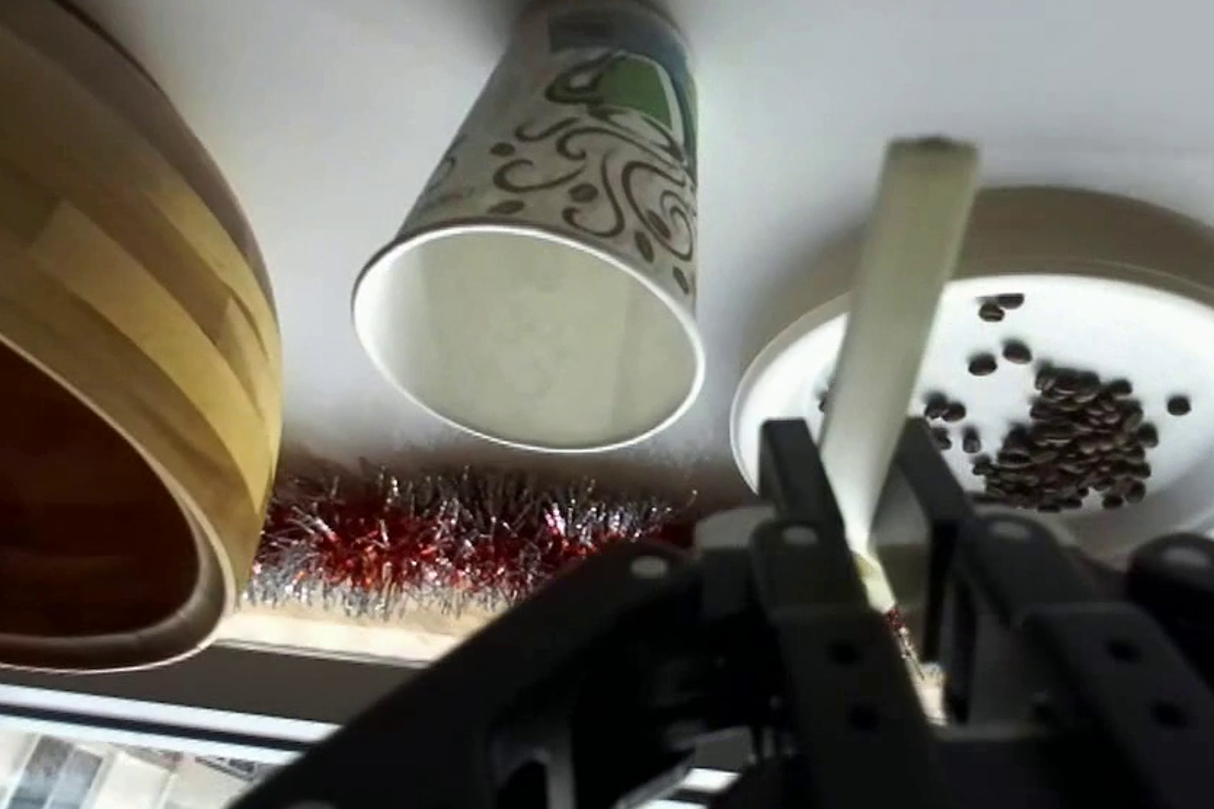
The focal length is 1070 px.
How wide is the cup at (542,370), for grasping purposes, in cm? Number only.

7.1

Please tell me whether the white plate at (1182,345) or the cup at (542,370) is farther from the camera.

white plate

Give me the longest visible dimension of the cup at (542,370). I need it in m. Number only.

0.116

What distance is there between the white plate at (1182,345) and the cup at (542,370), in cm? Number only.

24.3

